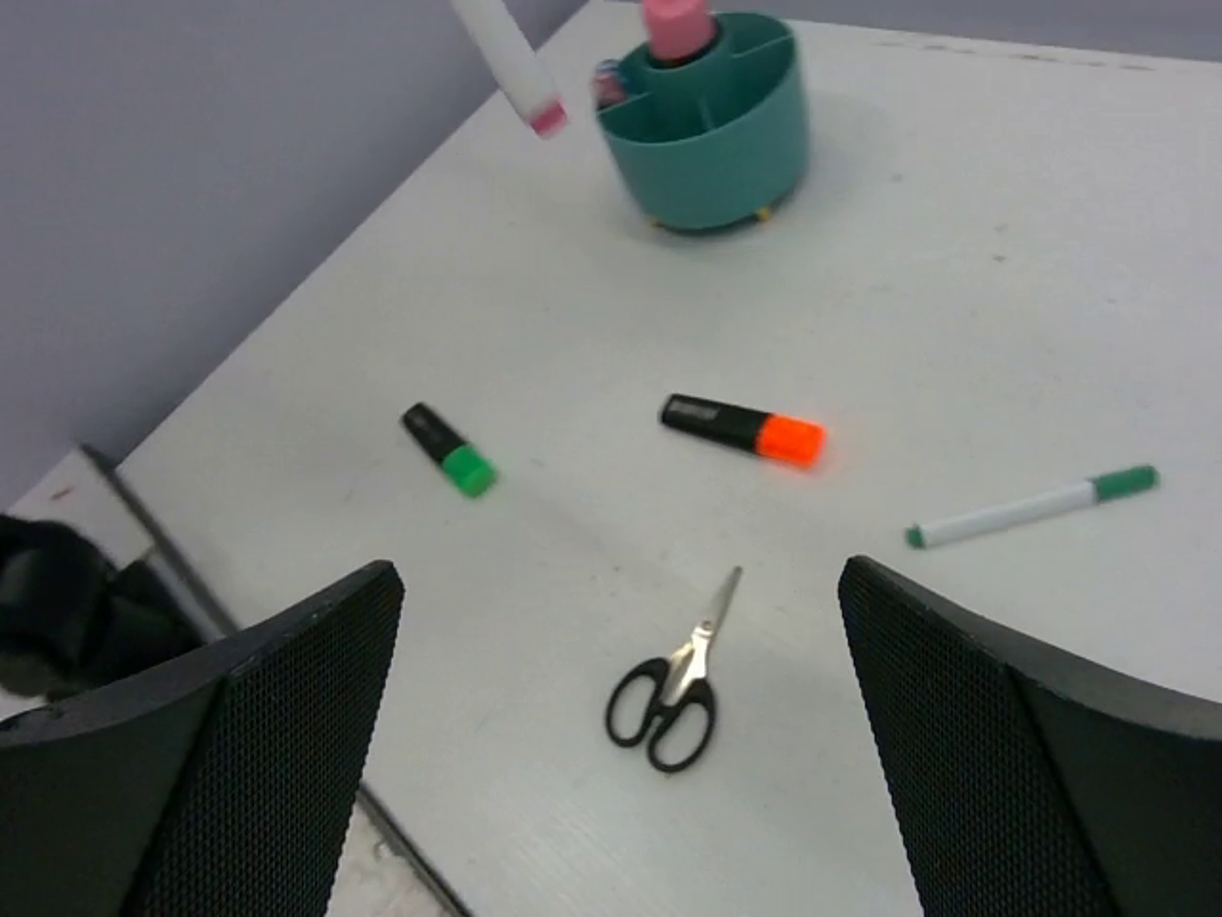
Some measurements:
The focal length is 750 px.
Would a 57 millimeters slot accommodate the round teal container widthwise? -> nope
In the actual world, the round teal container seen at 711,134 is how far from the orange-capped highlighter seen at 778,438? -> 207 millimeters
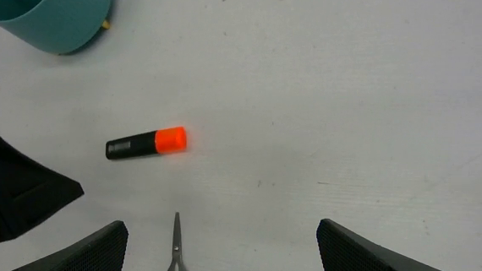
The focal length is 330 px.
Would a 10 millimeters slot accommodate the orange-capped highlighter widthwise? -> nope
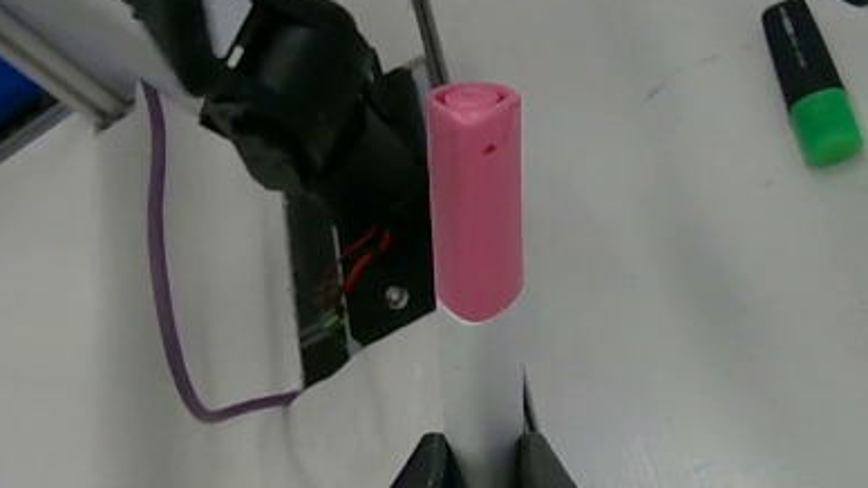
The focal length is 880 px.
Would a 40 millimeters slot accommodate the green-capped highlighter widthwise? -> yep
